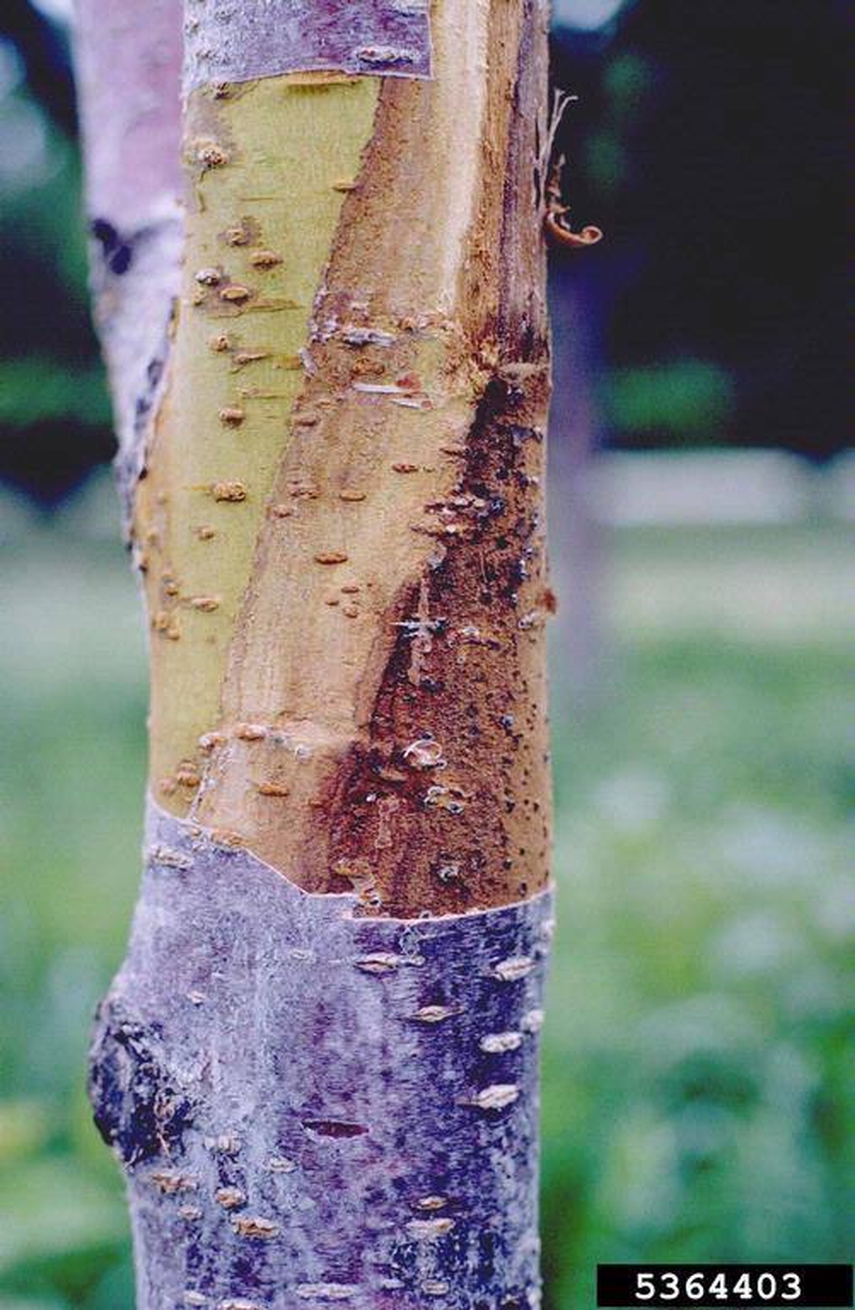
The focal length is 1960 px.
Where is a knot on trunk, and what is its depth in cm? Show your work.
Pixel: (133, 1087)
Edge pixels: (108, 995), (154, 1155)
Size in the image = √((154 - 108)² + (1155 - 995)²) = 166 px
Physical size ≈ 3.7 cm
Distance = focal length · physical size / size in the image = 1960 · 3.7 / 166 = 43.7 cm
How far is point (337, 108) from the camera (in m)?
0.409
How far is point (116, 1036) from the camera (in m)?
0.441
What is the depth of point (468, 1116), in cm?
42.5
